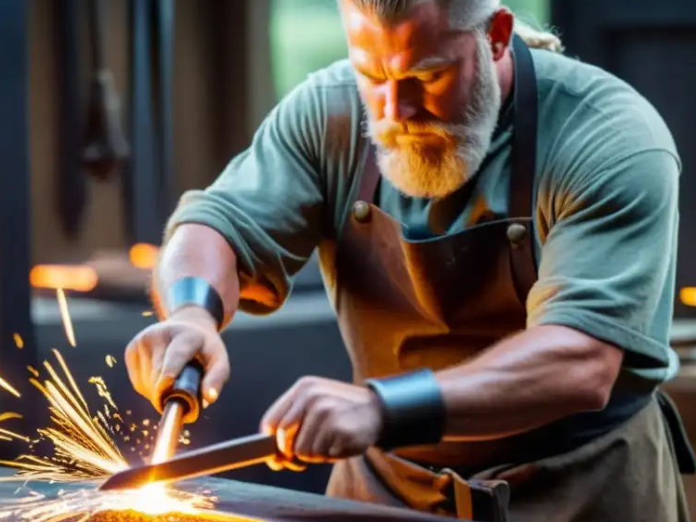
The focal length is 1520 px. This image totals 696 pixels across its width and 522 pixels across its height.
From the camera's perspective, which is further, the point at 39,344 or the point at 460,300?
the point at 39,344

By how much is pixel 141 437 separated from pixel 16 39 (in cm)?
172

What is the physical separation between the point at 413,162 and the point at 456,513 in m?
0.59

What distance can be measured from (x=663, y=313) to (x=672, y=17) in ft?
12.1

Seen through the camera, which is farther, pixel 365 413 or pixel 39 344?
pixel 39 344

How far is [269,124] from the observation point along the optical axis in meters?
2.84

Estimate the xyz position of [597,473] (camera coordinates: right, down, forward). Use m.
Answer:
(0.43, 0.37, 2.66)

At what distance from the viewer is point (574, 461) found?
2.65 m

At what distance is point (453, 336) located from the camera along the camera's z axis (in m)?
2.70

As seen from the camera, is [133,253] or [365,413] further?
[133,253]

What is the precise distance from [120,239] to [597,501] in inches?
146

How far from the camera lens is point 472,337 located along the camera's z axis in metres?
2.69

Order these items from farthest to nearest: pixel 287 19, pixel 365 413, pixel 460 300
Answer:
pixel 287 19
pixel 460 300
pixel 365 413

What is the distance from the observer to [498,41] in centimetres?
261

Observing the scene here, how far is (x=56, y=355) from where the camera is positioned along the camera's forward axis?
4167 millimetres

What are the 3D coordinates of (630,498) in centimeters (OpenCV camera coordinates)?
(49, 41, 267)

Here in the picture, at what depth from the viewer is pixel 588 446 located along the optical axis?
2.66 m

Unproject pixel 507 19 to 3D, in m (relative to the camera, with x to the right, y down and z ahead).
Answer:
(0.27, -0.41, 2.60)

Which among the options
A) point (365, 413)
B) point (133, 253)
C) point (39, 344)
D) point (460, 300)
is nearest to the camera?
point (365, 413)

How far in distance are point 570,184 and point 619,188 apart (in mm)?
104

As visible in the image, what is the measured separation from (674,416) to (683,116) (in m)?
3.44

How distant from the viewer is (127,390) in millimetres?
4421

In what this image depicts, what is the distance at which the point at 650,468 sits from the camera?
2.71 meters
